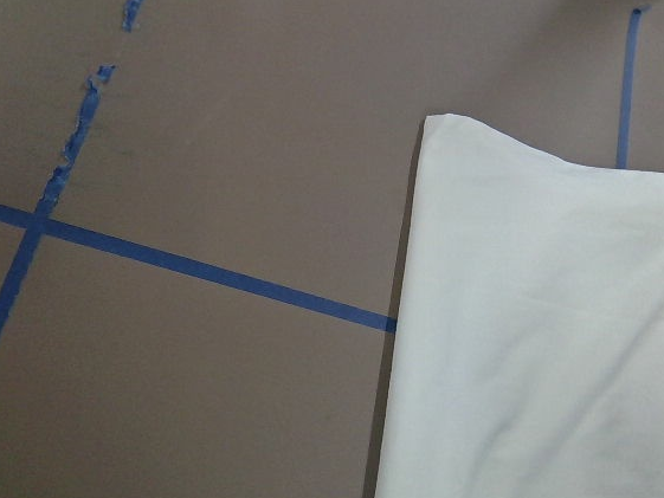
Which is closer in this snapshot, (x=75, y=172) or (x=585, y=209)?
(x=75, y=172)

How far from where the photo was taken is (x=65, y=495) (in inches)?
11.71

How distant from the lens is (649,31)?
499 mm

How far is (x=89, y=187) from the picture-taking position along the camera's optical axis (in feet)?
1.110

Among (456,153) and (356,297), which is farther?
(456,153)

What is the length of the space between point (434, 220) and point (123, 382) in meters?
0.230

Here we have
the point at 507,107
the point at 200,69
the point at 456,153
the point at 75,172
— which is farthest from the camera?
the point at 507,107

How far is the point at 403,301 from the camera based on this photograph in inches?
14.65

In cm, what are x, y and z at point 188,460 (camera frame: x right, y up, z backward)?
(-8.2, -12.2, -31.7)

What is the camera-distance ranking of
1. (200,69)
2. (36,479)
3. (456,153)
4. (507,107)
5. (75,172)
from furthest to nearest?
(507,107), (456,153), (200,69), (75,172), (36,479)

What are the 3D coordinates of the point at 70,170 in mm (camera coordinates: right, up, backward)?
(-161, 48, -338)

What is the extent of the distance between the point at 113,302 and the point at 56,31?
183 mm

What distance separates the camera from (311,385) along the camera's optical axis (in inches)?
13.60

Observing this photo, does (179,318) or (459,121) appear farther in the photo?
(459,121)

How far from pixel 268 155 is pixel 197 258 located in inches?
3.37

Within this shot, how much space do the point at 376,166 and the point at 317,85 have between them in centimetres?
7.2

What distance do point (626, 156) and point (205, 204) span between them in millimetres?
346

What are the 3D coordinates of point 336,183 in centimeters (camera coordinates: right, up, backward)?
(0.3, 4.5, -38.2)

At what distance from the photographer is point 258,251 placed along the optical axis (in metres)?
0.356

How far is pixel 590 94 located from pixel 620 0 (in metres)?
0.112

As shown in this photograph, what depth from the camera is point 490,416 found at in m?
0.367

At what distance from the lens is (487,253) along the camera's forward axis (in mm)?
399

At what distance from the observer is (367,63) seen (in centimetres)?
41.2
